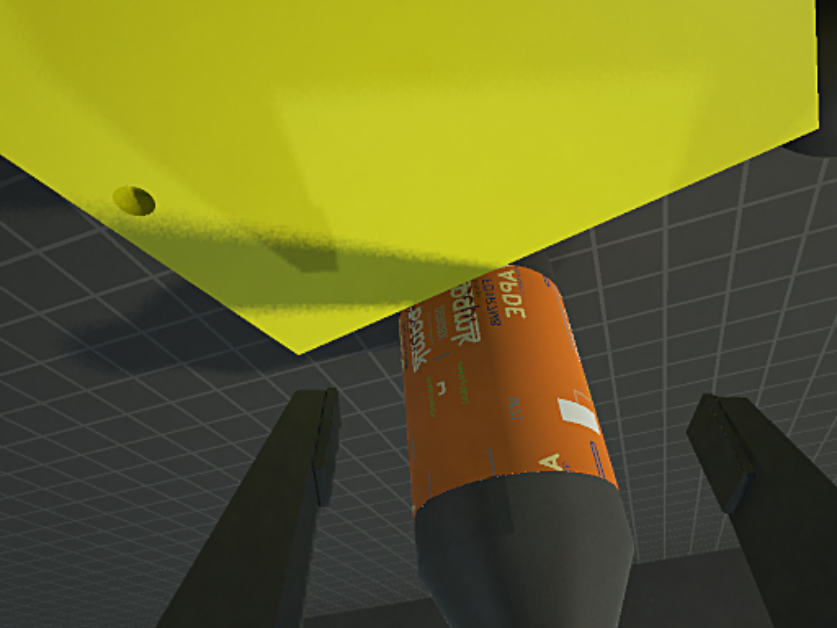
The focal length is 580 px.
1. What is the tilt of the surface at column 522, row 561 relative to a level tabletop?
approx. 61 degrees
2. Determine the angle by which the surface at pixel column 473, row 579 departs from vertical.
approx. 29 degrees
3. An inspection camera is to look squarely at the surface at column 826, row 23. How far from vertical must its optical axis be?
approx. 79 degrees
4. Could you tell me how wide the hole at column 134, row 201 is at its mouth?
approx. 0.3 inches
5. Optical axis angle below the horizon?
approx. 37 degrees
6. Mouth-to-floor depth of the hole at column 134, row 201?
approx. 0.2 inches
